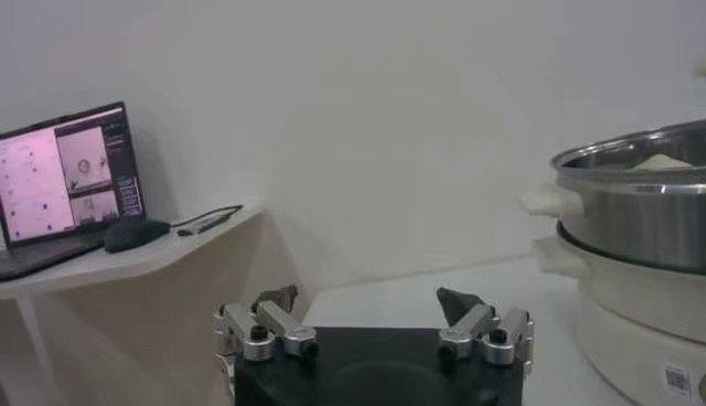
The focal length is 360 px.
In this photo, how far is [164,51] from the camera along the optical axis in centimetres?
73.7

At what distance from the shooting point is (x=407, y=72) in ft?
2.21

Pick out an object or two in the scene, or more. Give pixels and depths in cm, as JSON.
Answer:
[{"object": "laptop", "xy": [65, 177], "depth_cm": 75.1}]

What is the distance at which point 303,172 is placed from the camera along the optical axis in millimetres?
738

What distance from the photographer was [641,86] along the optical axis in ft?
2.02

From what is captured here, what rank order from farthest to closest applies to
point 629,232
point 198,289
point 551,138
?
point 198,289 > point 551,138 > point 629,232

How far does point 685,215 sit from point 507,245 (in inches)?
18.14

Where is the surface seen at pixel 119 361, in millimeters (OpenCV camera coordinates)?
(-586, 389, 894)

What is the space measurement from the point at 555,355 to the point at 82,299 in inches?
39.71

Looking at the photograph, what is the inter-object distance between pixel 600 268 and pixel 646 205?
7.2cm

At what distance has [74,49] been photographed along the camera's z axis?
76.7cm

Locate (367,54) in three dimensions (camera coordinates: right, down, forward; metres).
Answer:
(0.024, -0.280, 0.677)

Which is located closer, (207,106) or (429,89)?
(429,89)

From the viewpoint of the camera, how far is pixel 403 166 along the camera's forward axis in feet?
2.31

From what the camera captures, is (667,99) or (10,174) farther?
(10,174)

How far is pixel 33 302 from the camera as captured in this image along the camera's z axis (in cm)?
89.4

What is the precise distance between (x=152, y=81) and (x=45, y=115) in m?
0.28

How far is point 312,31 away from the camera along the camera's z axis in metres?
0.69
